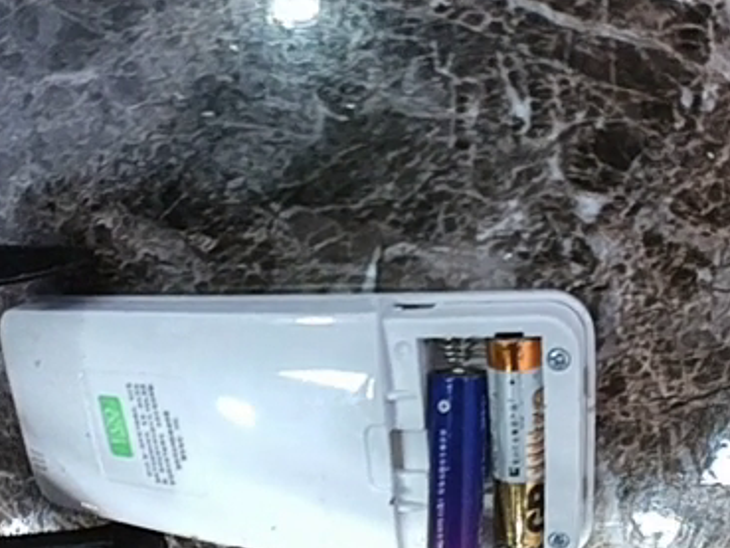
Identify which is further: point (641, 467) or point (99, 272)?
point (99, 272)

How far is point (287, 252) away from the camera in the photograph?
0.138m

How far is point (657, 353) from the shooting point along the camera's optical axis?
0.116m

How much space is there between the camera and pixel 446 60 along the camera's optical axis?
118 millimetres

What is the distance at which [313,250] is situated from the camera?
0.136 meters

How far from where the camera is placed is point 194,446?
5.34 inches

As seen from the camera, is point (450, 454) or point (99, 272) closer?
point (450, 454)

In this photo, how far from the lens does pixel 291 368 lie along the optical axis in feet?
0.406

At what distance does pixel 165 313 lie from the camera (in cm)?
13.3

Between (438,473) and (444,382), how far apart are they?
0.055 ft

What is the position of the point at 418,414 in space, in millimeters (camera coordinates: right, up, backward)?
(9, -25, -119)

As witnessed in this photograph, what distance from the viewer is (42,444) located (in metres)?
0.155

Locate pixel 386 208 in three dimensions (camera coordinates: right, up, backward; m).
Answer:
(0.004, 0.012, -0.129)

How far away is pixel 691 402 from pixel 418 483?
53mm

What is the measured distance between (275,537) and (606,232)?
8.9cm

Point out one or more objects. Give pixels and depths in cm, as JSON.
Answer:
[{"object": "blue battery", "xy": [456, 479], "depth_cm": 11.6}, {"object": "gold battery", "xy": [517, 440], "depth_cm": 11.4}]

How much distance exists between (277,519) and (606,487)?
0.066m

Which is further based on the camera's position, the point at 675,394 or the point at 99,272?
the point at 99,272
